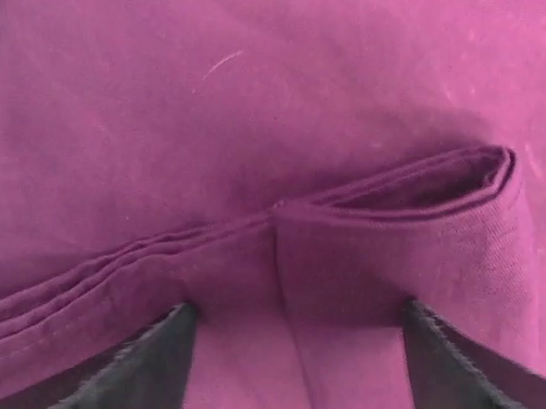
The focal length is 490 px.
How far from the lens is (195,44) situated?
0.127 m

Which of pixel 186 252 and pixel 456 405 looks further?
pixel 186 252

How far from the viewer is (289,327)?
15.5 centimetres

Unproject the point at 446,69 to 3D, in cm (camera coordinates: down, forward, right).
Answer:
(-3.8, 13.3, 4.9)

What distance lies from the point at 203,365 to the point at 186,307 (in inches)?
1.13

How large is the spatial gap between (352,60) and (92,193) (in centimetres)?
7.9

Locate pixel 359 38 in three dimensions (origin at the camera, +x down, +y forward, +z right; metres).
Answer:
(-0.044, 0.129, 0.023)

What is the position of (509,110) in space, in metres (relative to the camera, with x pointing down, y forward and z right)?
(-0.028, 0.138, 0.070)

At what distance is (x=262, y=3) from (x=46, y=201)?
78 millimetres

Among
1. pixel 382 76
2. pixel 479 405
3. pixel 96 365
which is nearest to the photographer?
pixel 479 405

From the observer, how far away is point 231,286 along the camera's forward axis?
14.9cm

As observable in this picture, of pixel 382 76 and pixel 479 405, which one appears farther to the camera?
pixel 382 76

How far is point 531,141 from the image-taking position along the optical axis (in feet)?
0.466

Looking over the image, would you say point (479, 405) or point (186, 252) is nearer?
point (479, 405)

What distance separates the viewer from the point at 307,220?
138 mm

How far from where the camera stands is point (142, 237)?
14.3cm

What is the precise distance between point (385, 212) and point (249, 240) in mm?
40

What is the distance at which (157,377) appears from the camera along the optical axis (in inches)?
4.45

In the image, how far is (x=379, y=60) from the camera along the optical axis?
0.431 ft

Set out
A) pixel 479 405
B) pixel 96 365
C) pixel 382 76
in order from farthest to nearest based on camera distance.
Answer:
pixel 382 76
pixel 96 365
pixel 479 405

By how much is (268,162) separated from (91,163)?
4.7 cm

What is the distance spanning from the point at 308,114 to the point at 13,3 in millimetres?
74

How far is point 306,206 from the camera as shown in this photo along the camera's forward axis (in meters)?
0.140
